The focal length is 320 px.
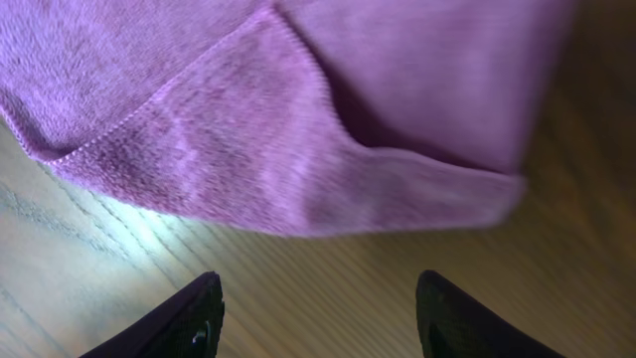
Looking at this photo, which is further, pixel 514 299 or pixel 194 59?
pixel 514 299

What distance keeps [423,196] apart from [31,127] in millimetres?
193

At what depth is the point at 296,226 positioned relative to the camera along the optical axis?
6.17 inches

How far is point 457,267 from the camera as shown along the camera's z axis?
0.555 ft

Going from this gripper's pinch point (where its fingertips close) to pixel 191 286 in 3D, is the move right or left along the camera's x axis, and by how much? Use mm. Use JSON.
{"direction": "left", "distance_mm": 31}

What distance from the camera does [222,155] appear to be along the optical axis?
0.492 feet

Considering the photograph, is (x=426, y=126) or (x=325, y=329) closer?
(x=426, y=126)

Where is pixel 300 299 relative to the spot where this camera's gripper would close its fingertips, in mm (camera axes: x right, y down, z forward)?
(-8, 32, 81)

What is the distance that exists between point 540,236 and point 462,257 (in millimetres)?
40

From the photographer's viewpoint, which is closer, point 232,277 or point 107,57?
point 107,57

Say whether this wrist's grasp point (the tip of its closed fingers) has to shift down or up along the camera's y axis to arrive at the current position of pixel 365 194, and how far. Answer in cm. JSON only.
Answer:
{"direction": "up", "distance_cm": 2.7}

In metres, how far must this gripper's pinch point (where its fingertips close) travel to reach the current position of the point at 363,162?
0.066

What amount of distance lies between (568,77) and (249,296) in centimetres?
19.1

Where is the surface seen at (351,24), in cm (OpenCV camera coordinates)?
(1.6, -6.8, 14.2)

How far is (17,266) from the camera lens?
0.579 ft

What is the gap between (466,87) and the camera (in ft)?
0.476

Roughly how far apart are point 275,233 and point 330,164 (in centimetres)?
4.8

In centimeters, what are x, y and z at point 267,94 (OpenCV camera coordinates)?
(-2.1, -3.8, 14.7)

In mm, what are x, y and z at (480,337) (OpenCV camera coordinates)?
(31, 30, 60)

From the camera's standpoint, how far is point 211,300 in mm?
86

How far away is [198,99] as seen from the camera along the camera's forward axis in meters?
0.147

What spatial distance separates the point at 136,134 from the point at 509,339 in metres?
0.157

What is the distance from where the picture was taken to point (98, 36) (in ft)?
0.482

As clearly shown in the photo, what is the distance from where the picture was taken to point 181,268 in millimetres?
174

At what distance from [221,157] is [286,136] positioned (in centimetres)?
3.2
